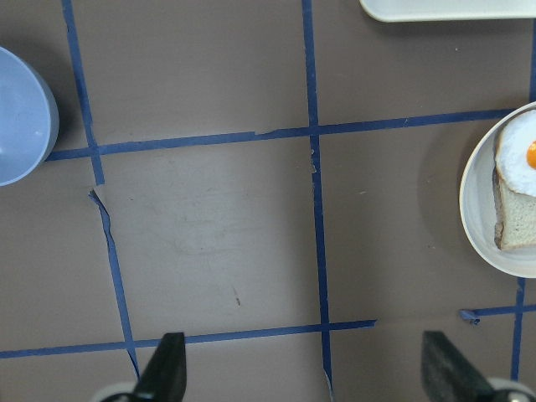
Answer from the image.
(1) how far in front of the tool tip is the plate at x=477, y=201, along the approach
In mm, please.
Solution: Something like 274 millimetres.
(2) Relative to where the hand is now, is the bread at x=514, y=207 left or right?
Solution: The bread at x=514, y=207? right.
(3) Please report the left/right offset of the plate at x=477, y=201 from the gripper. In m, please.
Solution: Around 0.218 metres to the right.
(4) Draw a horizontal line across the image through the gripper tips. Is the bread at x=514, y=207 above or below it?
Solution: In the image, the bread at x=514, y=207 is above the gripper tips.
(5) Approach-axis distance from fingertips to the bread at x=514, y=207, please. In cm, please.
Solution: 26.7 centimetres ahead.
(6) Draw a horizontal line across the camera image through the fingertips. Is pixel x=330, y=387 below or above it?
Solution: In the camera image, pixel x=330, y=387 is below the fingertips.
